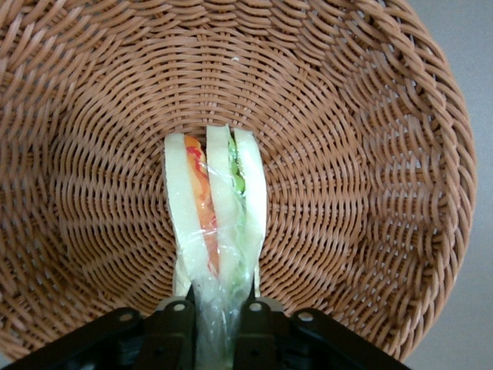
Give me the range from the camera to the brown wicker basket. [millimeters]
Close to 186 mm.
